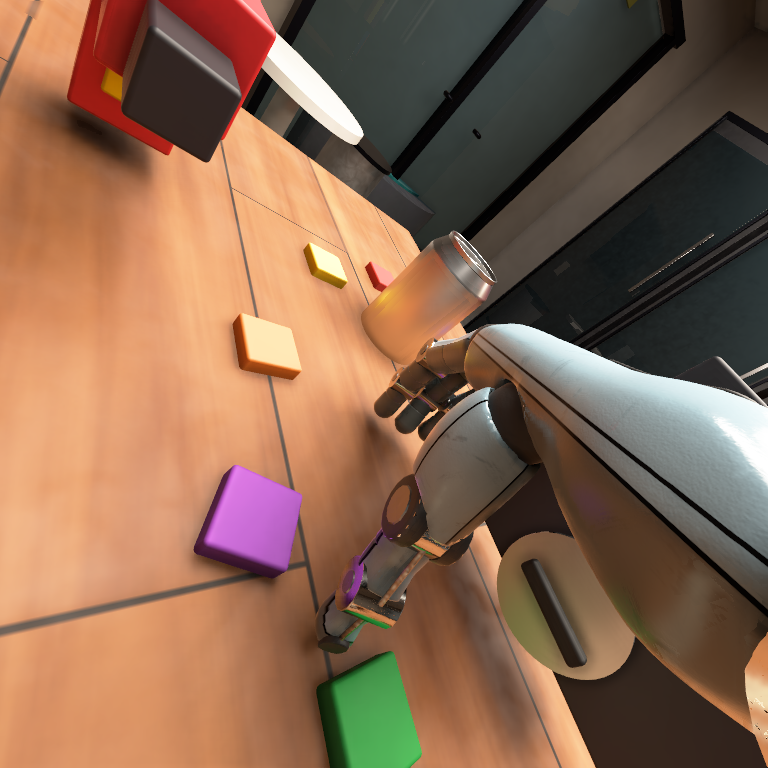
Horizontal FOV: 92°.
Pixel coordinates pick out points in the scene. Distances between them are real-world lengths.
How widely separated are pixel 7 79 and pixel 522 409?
318 millimetres

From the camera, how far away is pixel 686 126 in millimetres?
3384

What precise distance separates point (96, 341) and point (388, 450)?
0.168m

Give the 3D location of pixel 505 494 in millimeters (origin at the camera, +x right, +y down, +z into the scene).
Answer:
(35, 32, 107)

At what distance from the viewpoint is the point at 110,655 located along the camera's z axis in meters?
0.106

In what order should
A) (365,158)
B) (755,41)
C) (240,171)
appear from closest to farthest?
(240,171) → (365,158) → (755,41)

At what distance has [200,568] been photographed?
13.4cm

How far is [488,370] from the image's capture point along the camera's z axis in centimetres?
12.3

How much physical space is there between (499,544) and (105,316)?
22.0 centimetres

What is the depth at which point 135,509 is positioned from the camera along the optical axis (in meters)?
0.130

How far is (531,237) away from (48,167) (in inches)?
185.79

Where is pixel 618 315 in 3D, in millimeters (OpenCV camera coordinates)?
(1547, -452, 2445)

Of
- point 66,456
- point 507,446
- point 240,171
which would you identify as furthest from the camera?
point 240,171

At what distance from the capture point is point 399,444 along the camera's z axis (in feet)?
0.864

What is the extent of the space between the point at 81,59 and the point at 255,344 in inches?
6.43

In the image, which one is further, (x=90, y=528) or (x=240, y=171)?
(x=240, y=171)

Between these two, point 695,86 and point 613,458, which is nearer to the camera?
point 613,458

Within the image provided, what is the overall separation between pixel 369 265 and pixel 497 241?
4407 mm

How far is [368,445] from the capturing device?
0.239 m

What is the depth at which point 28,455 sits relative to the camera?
0.388 ft

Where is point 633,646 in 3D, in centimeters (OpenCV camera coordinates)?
(10.3, 10.8, 15.3)

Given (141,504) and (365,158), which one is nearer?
(141,504)

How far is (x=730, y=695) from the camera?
0.047 m
